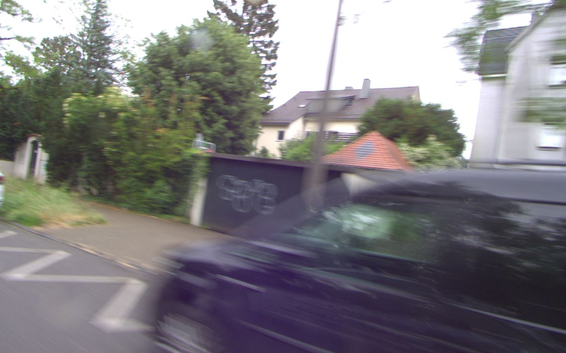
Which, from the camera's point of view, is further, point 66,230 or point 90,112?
point 90,112

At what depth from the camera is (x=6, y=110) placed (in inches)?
684

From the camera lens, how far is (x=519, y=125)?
409 centimetres

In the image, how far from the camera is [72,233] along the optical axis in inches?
287

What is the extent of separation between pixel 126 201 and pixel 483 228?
12.6m

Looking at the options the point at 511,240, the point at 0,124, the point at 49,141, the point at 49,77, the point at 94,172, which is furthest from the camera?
the point at 49,77

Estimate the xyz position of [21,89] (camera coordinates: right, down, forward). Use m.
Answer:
(-13.81, -4.42, 17.63)

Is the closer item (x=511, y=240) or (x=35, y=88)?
(x=511, y=240)

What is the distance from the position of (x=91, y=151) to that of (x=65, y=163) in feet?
10.6

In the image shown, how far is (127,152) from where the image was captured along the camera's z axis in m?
12.2

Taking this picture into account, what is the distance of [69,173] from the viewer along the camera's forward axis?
15061 mm

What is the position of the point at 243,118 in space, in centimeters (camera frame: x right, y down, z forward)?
(-248, -348, 2139)

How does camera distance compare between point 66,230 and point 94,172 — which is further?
point 94,172

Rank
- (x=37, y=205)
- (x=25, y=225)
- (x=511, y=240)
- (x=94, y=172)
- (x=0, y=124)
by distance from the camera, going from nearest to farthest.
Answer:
1. (x=511, y=240)
2. (x=25, y=225)
3. (x=37, y=205)
4. (x=94, y=172)
5. (x=0, y=124)

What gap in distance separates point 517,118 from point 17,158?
2288 cm

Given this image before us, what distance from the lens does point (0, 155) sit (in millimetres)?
18283

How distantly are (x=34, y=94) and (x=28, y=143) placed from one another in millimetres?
2642

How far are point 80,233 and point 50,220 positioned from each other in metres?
1.28

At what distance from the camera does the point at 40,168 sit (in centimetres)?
1736

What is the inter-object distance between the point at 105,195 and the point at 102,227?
5796 mm

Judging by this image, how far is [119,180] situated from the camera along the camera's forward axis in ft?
43.5

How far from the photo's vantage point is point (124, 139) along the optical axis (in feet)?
39.1

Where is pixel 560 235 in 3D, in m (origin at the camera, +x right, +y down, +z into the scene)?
(1.24, 0.26, 1.58)
